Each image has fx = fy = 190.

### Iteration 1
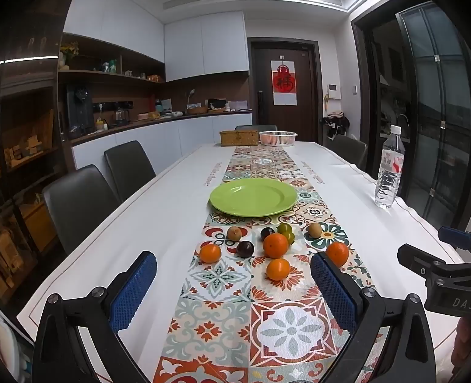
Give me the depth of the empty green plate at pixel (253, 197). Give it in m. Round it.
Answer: About 0.49 m.

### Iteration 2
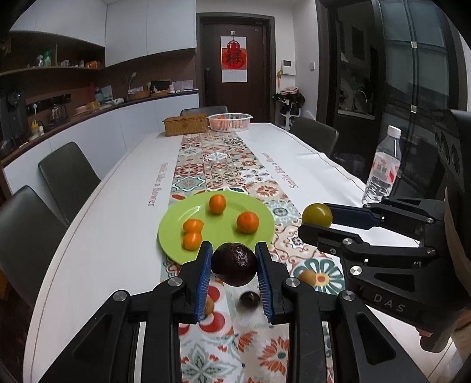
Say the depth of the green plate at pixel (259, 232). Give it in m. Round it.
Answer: About 0.33 m.
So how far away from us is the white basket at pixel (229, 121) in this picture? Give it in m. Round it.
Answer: About 0.98 m.
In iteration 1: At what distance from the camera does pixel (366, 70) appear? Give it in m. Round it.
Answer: About 1.34 m.
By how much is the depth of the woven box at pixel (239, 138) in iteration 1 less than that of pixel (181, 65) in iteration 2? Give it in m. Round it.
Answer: 0.54 m.
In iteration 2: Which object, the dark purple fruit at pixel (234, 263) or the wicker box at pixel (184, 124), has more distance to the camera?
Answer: The wicker box.
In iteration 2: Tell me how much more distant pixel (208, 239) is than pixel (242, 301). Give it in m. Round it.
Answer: About 0.12 m.
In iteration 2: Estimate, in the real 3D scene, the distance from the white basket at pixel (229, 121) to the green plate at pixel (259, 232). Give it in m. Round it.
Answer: About 0.80 m.
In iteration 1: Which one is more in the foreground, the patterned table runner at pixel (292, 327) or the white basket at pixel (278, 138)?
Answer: The patterned table runner.
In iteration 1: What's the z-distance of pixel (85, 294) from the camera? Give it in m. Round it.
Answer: About 0.20 m.
